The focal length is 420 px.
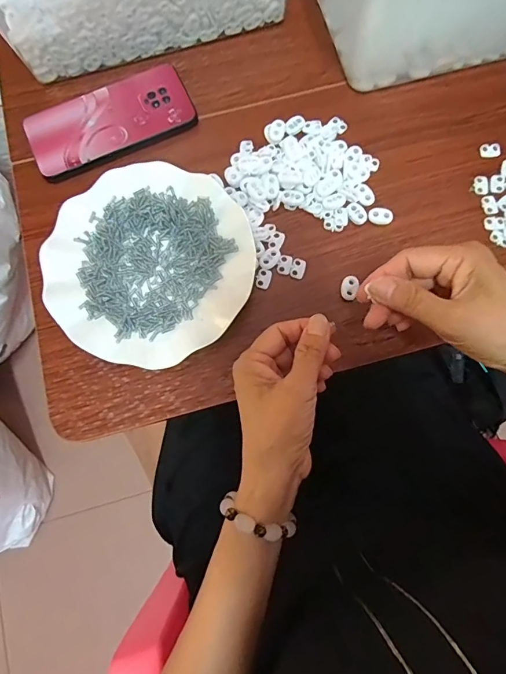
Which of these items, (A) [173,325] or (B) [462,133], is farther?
(B) [462,133]

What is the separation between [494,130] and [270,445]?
38.3 centimetres

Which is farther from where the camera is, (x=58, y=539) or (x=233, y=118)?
(x=58, y=539)

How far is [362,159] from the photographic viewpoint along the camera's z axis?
40.5 centimetres

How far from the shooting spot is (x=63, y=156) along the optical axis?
409 mm

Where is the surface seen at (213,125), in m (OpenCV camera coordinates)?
(-0.040, -0.218, 0.429)

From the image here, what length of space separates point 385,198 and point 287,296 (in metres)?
0.14

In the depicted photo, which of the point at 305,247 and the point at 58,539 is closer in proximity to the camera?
the point at 305,247

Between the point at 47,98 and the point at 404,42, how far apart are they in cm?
37.5

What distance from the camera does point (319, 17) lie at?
45.0cm

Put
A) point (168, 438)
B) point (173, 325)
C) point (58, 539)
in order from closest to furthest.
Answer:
1. point (173, 325)
2. point (168, 438)
3. point (58, 539)

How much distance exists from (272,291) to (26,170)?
278mm

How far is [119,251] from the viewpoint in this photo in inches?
15.29

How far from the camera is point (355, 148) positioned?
40.8cm

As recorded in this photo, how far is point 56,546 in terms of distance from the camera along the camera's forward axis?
104.9cm

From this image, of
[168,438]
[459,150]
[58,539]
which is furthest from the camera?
[58,539]

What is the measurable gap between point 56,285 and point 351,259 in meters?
0.27

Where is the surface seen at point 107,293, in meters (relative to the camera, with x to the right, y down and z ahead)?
(-0.131, -0.039, 0.378)

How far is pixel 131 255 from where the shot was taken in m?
0.39

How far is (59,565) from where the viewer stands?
1.05 metres

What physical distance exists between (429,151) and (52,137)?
37.2 centimetres

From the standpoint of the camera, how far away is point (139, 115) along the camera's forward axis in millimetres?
418

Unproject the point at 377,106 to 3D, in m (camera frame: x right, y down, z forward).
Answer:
(0.127, -0.235, 0.426)
